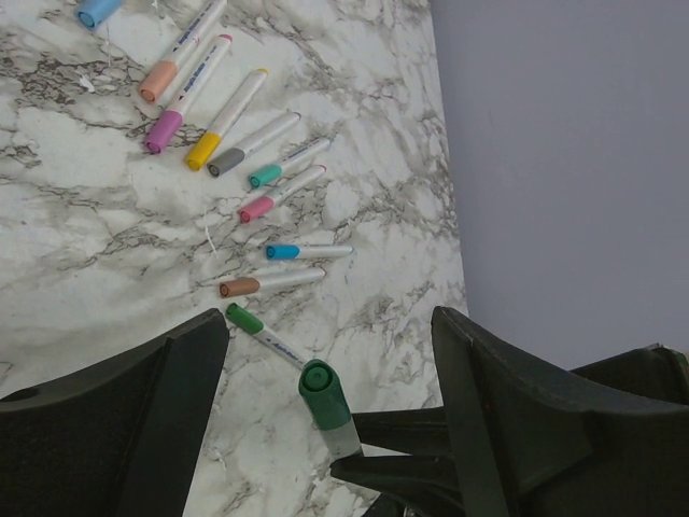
### how far is the blue cap at pixel (x=276, y=252) away from the gripper tips
Use meters.
0.212 meters

### lateral offset of the pink cap at pixel (x=168, y=123) from the gripper fingers? Use meters.
left 0.109 meters

### How far does the arm still need to advance before the fingertips are even with the pink cap at pixel (x=168, y=123)? Use meters.
0.166 meters

### How far away is the green pen cap at pixel (x=321, y=393) from the hand's fingertips? Use meters.
0.027 meters

